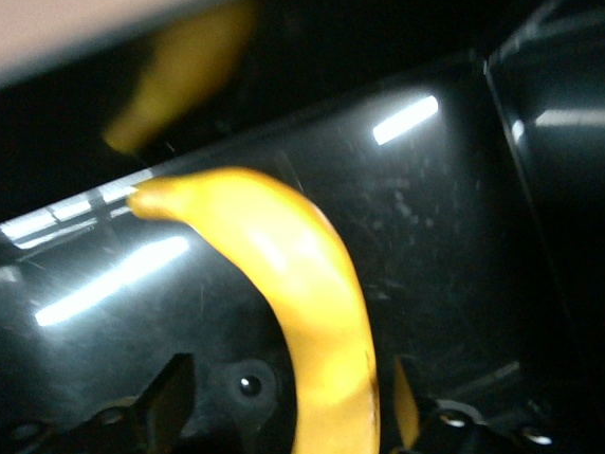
How far is it from the fingertips to the banana at 260,223? Report lengths in cm.
6.7 cm
